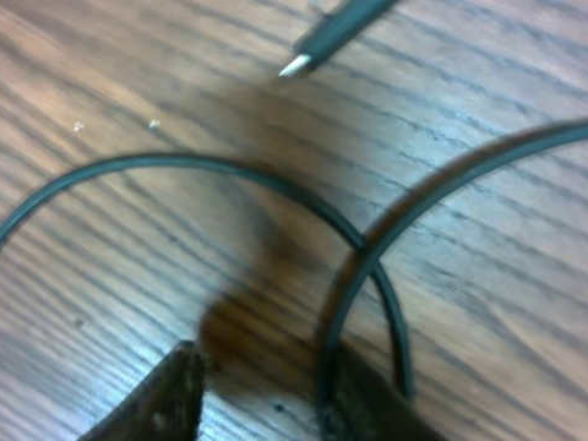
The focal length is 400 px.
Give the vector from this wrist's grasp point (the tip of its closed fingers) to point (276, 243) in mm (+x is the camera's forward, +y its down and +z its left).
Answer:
(2, -29, 0)

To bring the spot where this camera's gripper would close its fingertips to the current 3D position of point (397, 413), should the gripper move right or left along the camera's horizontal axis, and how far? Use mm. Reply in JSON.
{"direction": "right", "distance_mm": 21}

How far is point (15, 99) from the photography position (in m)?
0.096

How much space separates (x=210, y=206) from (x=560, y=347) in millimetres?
90

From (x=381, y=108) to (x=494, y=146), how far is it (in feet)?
0.088

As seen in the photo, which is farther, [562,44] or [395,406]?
[562,44]

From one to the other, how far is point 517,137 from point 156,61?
0.282 feet

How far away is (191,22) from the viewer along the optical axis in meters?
0.092

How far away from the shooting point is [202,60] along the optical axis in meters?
0.093

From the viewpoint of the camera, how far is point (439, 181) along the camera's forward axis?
0.307 ft

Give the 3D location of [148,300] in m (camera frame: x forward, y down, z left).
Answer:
(0.099, 0.020, 0.037)

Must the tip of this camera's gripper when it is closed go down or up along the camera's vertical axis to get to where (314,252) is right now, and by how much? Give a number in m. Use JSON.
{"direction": "up", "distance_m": 0.027}

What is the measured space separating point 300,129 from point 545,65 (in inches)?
2.20

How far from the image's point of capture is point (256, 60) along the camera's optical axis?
0.304 feet

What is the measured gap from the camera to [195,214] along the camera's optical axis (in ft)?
0.317

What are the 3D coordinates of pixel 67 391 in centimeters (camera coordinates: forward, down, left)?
(10.3, 4.6, 6.0)

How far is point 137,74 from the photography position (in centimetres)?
9.4

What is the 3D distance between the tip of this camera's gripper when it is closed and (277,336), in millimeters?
7

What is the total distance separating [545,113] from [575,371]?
61 mm

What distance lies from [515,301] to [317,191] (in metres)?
0.053

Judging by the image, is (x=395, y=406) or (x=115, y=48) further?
(x=115, y=48)

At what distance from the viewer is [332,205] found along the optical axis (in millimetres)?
95

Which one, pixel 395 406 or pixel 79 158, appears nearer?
pixel 395 406

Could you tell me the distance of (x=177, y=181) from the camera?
0.096 metres

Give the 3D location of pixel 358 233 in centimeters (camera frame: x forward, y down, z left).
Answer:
(9.5, 0.3, -1.5)
